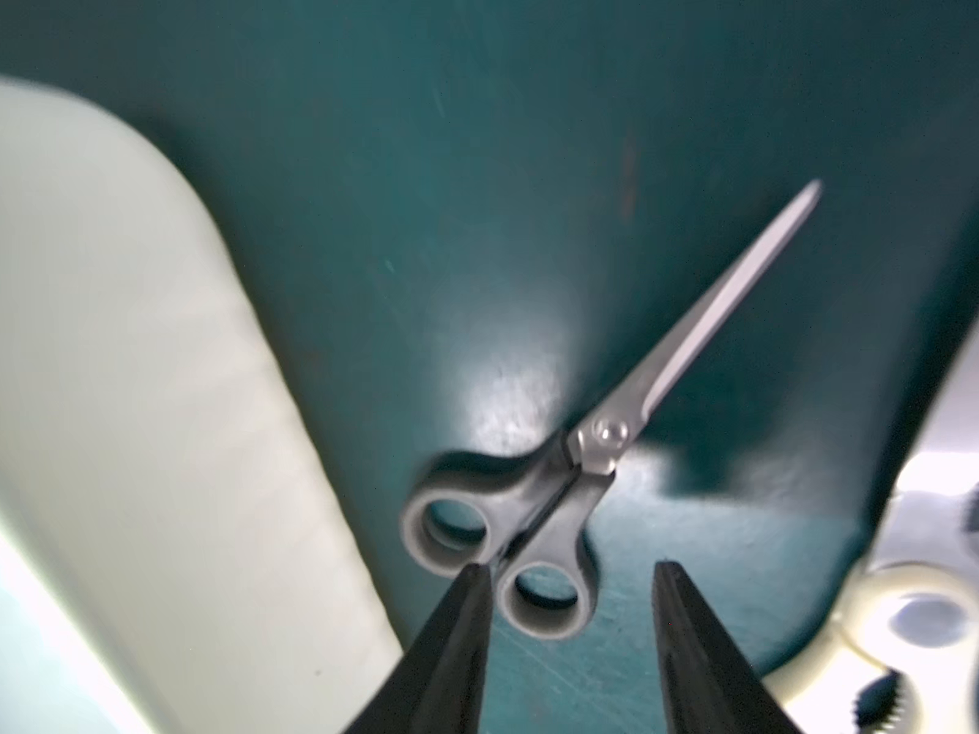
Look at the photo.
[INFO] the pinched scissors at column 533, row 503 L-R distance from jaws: left: 1 cm
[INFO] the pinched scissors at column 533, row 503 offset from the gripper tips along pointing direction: 3 cm
